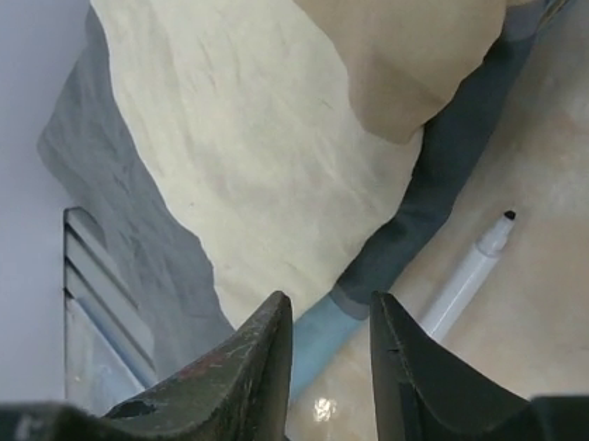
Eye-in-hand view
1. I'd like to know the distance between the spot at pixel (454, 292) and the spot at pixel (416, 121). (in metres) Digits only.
0.062
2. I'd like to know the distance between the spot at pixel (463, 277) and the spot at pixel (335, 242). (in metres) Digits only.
0.041
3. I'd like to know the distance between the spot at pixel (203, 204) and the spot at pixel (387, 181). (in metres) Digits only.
0.082
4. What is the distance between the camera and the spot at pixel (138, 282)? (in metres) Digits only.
0.271
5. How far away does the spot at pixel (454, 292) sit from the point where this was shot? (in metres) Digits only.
0.167
